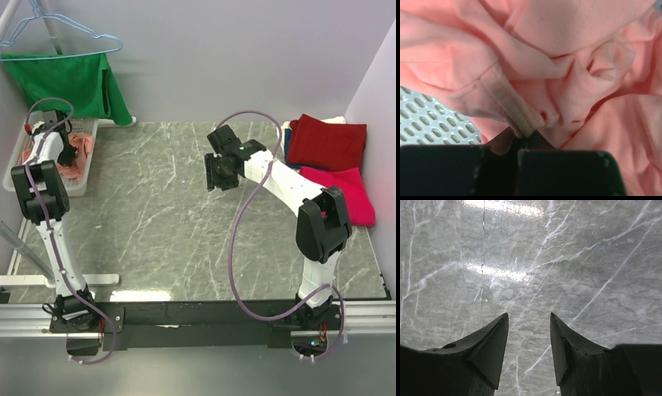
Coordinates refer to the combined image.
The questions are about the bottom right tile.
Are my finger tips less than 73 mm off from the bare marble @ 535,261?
No.
